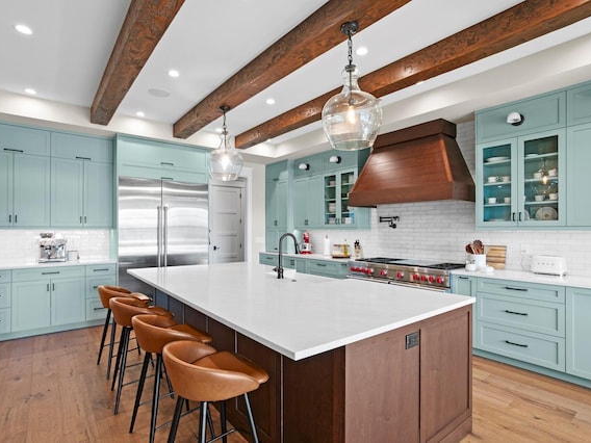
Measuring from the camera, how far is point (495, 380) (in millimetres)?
3043

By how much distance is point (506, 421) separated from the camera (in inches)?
93.4

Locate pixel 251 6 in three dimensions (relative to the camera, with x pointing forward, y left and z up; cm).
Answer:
(241, 30, 147)

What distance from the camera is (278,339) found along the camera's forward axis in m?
1.43

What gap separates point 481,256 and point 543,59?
193 cm

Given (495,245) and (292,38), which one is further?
(495,245)

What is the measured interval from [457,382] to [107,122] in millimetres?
4753

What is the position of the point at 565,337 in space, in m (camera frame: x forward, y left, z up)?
(2.94, -2.31, -0.99)

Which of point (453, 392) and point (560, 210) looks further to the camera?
point (560, 210)

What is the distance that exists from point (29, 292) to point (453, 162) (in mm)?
5304

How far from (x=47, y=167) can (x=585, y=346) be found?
20.4 feet

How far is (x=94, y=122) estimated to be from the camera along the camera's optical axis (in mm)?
4568

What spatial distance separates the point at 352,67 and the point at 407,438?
2126mm

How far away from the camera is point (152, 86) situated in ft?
12.6

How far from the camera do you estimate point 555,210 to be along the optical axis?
3.27 meters

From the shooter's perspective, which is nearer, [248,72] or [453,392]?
[453,392]

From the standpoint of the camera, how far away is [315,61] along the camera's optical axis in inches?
125

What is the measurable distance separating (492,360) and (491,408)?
1.10m

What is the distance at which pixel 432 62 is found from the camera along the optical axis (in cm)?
290

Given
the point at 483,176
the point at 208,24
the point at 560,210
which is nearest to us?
the point at 208,24

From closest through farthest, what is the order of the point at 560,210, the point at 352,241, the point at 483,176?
the point at 560,210, the point at 483,176, the point at 352,241

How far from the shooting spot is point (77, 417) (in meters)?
2.50

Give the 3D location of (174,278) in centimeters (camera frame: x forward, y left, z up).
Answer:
(317, 108, -51)
